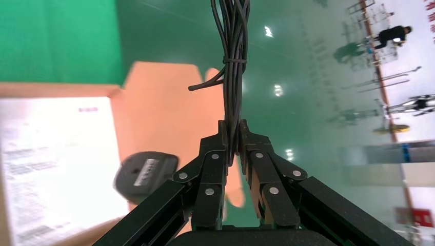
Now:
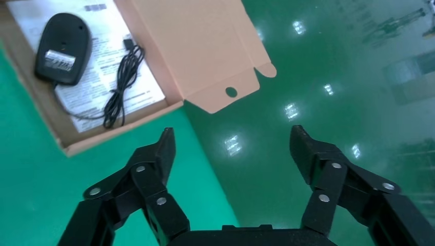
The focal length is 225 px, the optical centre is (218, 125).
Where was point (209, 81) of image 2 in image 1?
hidden
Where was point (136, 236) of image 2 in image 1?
out of view
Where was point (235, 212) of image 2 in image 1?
out of view
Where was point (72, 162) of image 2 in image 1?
out of view
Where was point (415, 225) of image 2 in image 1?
on the gripper
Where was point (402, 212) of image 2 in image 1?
on the gripper
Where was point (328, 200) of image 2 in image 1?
on the gripper
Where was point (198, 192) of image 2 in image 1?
out of view
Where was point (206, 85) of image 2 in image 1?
hidden
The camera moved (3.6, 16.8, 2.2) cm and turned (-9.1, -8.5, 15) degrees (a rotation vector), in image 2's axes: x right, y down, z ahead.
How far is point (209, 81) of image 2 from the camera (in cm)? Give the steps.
Match in image 1: hidden, so can't triangulate
Depth by eye: about 38.9 cm
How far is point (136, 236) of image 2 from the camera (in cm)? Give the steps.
Match in image 1: out of view, so can't triangulate
Depth by eye: about 32.7 cm
